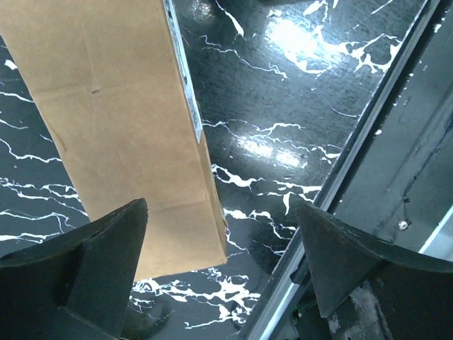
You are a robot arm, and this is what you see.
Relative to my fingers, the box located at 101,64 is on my left.
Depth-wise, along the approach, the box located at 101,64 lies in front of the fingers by 41 mm.
